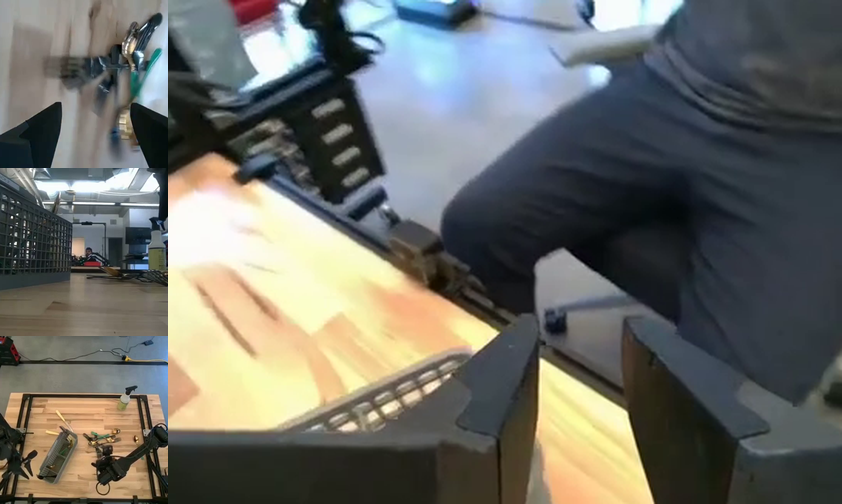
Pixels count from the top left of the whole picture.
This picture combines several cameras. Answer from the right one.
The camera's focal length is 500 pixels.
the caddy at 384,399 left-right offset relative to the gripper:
8.3 cm to the left
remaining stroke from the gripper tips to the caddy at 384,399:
12.0 cm
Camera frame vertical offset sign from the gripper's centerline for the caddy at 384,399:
down
